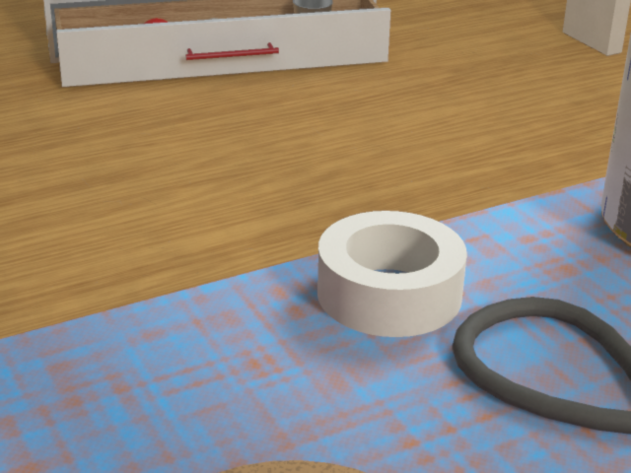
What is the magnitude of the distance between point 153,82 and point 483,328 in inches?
68.38

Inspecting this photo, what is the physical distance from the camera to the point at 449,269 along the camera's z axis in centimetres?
38.2

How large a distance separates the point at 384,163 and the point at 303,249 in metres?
0.290

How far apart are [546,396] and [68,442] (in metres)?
0.142

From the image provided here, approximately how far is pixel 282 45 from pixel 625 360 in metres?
1.749

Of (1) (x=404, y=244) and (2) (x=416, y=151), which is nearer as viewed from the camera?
(1) (x=404, y=244)

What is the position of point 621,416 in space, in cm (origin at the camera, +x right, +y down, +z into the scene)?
(9.0, 5.3, 33.9)

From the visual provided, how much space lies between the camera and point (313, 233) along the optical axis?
1623 mm

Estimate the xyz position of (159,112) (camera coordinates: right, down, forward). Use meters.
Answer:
(-0.265, -0.210, 1.948)

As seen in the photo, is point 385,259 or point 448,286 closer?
point 448,286

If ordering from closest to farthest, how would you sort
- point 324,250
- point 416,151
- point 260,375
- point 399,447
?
1. point 399,447
2. point 260,375
3. point 324,250
4. point 416,151

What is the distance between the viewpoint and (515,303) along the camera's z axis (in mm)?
388

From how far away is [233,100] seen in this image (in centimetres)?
199.8

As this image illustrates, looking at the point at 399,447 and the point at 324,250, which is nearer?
the point at 399,447

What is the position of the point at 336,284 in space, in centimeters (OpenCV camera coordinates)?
(0.7, 1.6, 38.1)

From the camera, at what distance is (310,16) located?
204.7 centimetres

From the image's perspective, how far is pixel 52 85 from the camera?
2.035 meters

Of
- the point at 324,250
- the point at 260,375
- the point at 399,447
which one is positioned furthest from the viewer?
the point at 324,250

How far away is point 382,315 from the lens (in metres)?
0.377

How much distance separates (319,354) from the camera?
0.373m

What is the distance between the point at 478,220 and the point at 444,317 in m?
0.074

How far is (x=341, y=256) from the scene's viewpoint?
1.272ft

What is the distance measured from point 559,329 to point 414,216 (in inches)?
2.57
